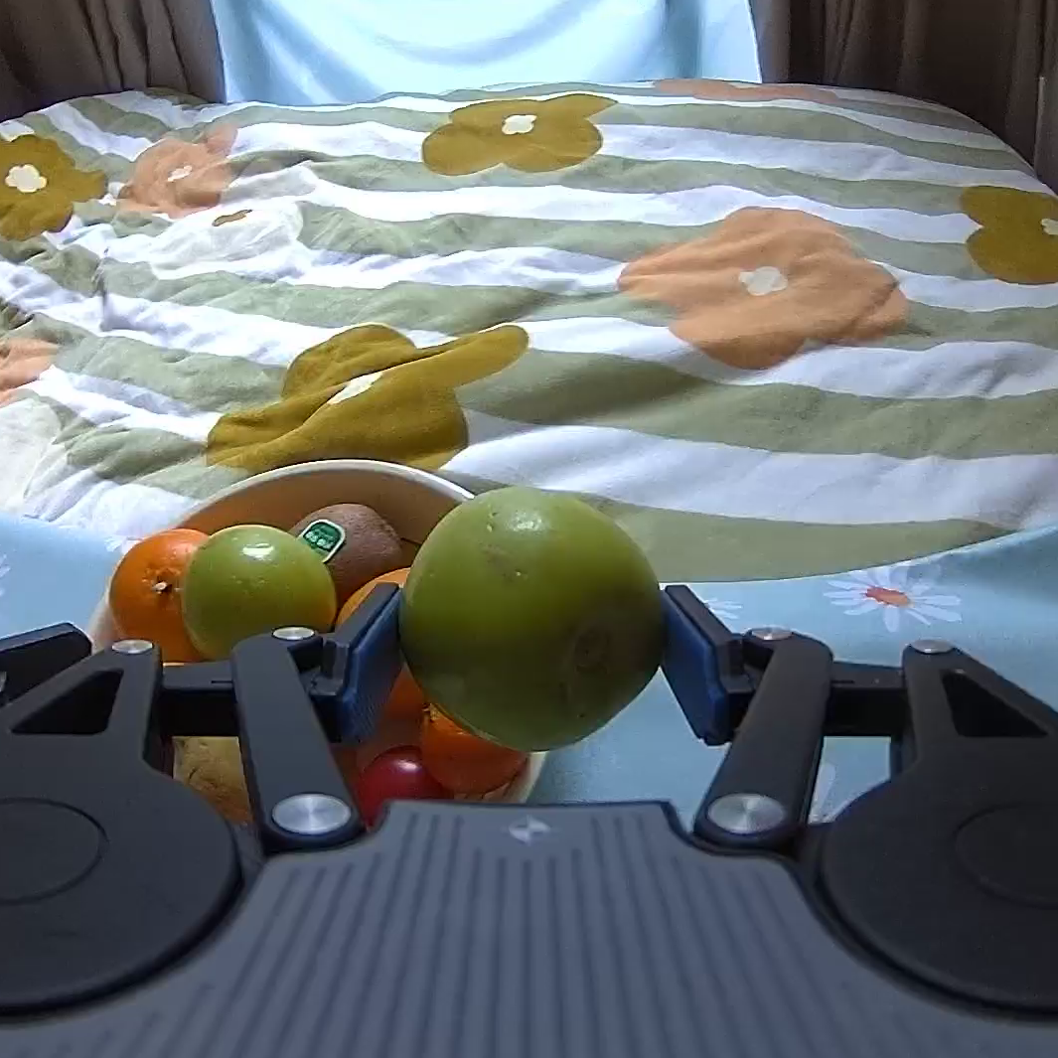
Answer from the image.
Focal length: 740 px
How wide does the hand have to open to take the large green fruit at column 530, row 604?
Roughly 4.6 cm.
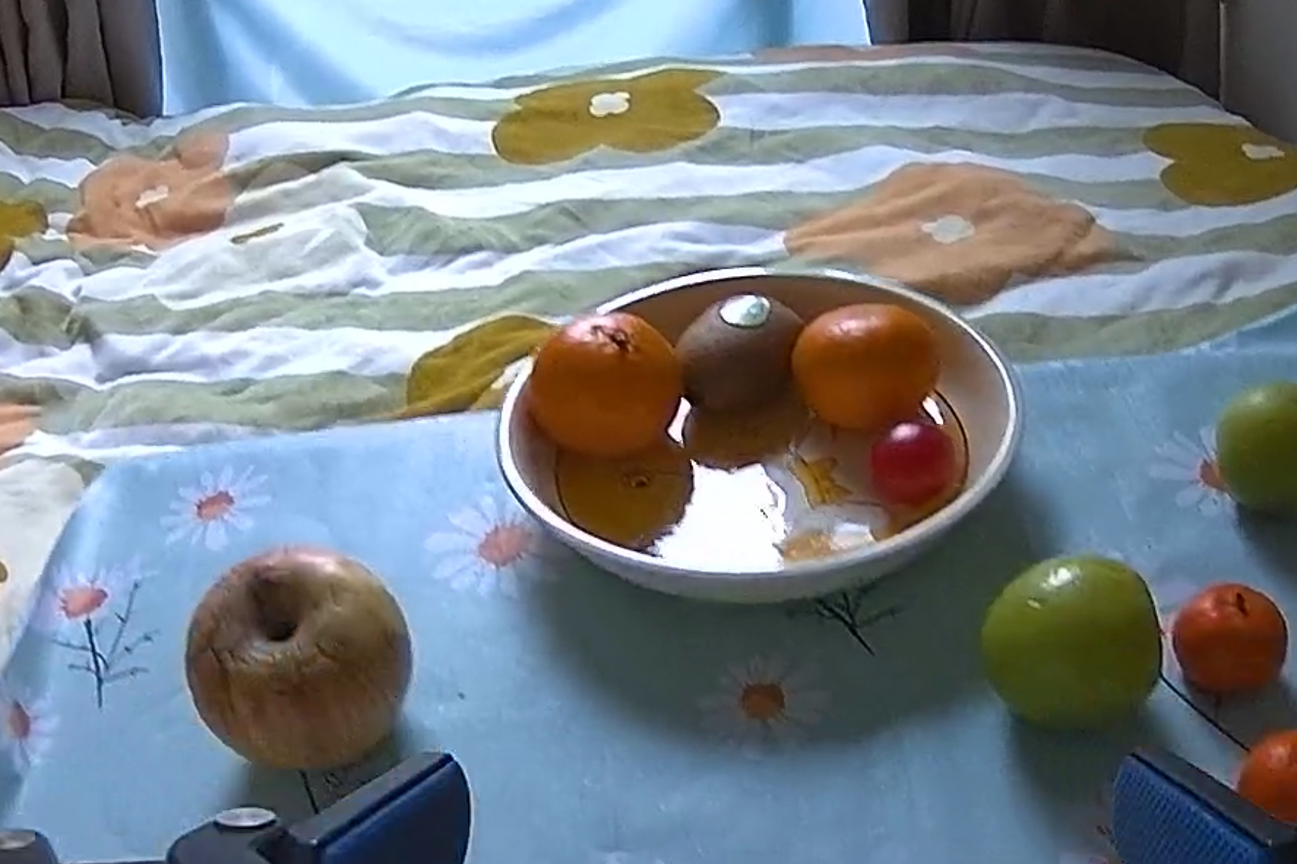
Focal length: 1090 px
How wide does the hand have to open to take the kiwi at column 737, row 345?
Roughly 4.6 cm.
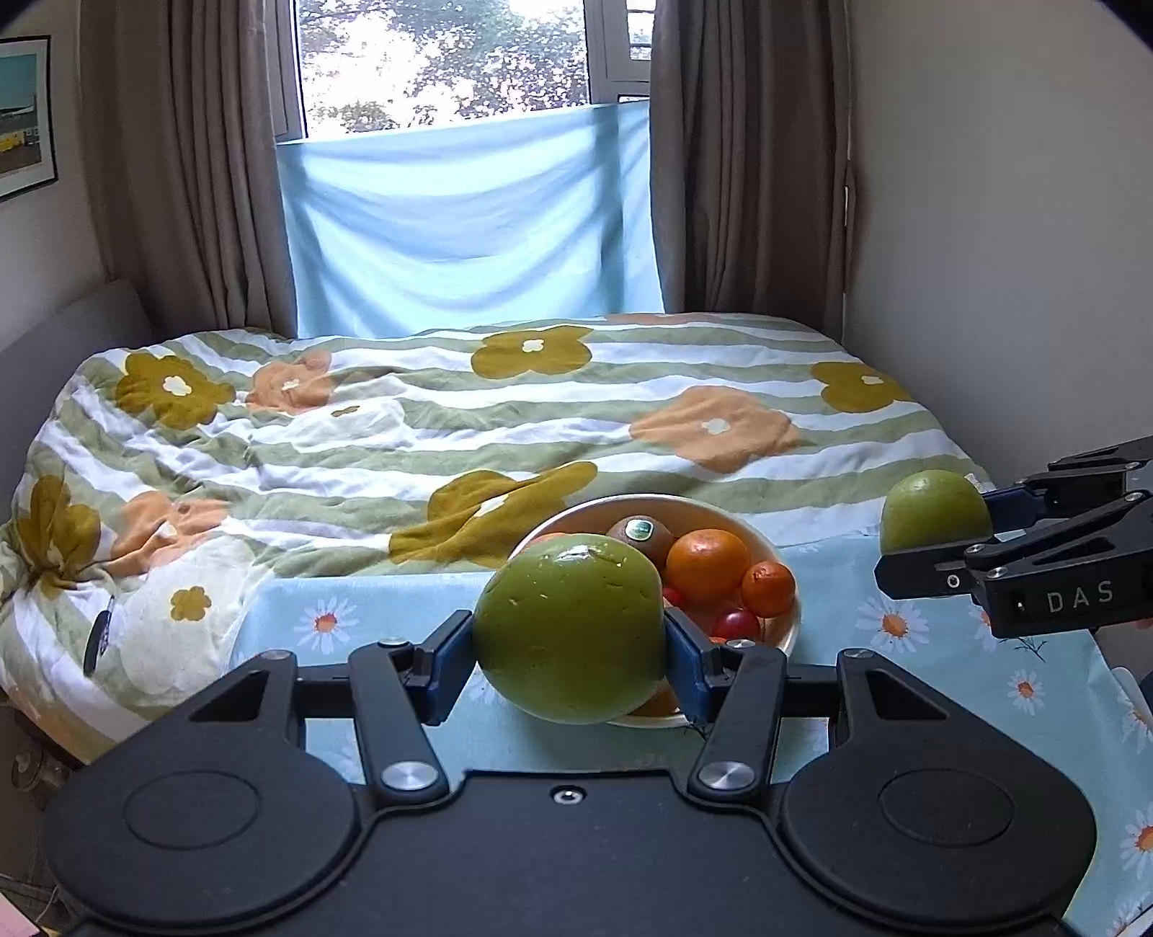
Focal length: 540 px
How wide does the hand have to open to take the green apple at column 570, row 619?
Roughly 4.7 cm.
